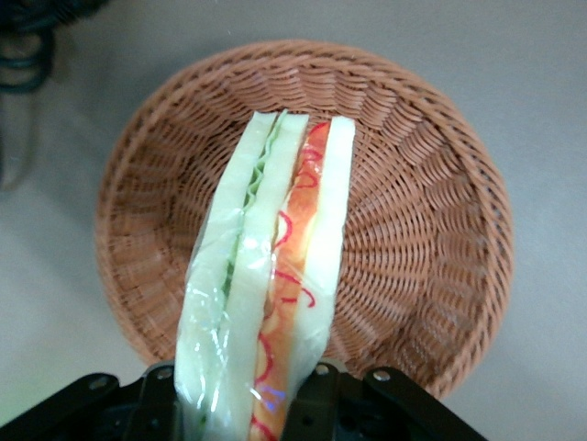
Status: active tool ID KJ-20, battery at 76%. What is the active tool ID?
The active tool ID is KJ-20.

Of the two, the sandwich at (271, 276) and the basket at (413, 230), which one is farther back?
The basket

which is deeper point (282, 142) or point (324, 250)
Point (282, 142)

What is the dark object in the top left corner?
A coiled black cable

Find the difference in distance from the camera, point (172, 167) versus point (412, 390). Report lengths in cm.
17.0 cm

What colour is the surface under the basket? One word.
Grey

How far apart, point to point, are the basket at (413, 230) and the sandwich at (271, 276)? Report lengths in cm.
17.7 cm

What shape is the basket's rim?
Round

